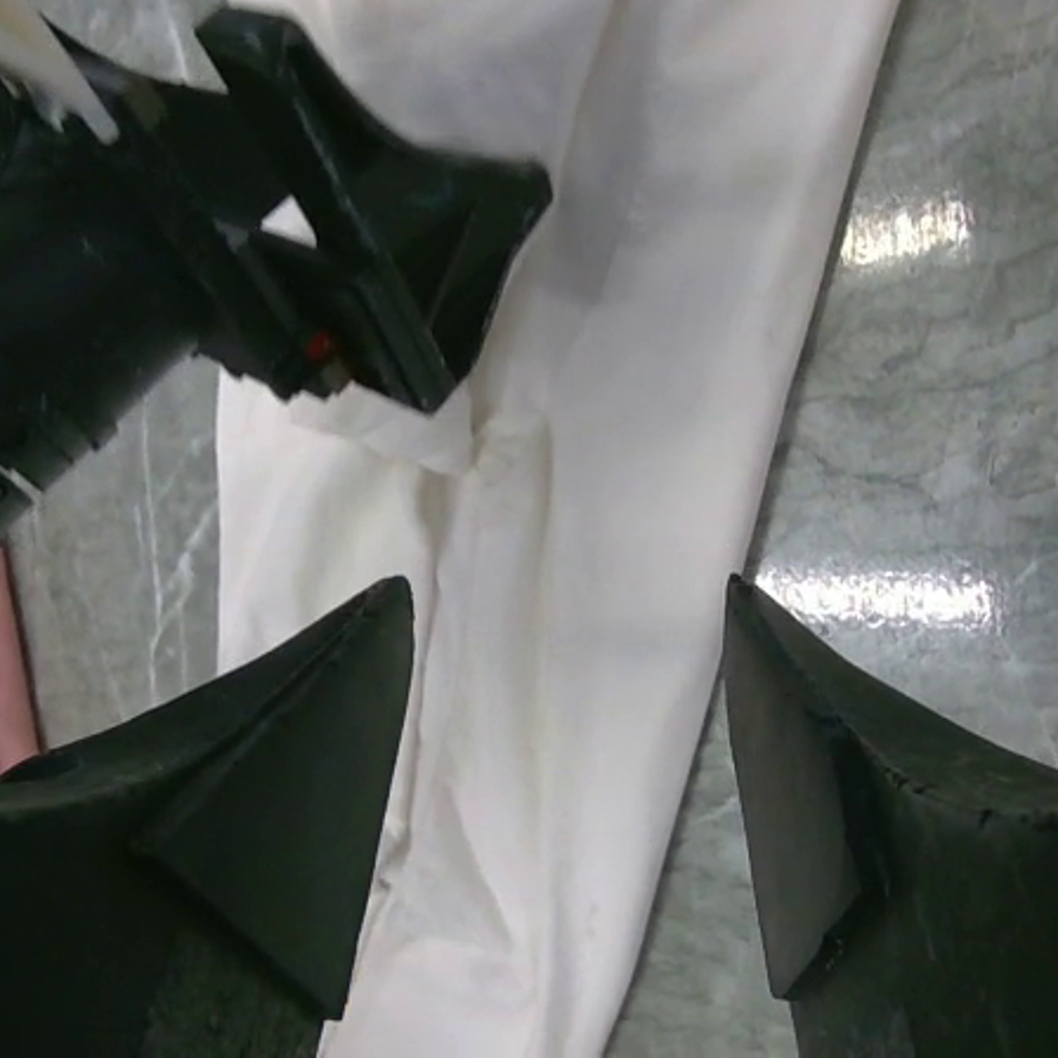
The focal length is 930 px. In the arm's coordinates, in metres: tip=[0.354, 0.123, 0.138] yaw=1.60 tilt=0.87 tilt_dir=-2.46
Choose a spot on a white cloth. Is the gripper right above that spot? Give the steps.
White cloth: pixel (686, 67)
Where the gripper would land: (856, 473)
Offset right in the image ≈ -0.052 m
Offset up in the image ≈ 0.108 m
Image right, in the arm's axes = (cos(yaw), sin(yaw)) = (cos(1.60), sin(1.60)) = (-0.029, 1.000)
Image up, in the arm's axes = (-sin(yaw), cos(yaw)) = (-1.000, -0.029)
Move = offset right × image right + offset up × image up = -0.052 × (-0.029, 1.000) + 0.108 × (-1.000, -0.029) = (-0.106, -0.055) m
Target = tip + move = (0.354, 0.123) + (-0.106, -0.055) = (0.248, 0.068) m
Length of the move = √((-0.106)² + (-0.055)²) = 0.119 m
Lined up (within 0.02 m)? 0.119 ≥ 0.02, so no
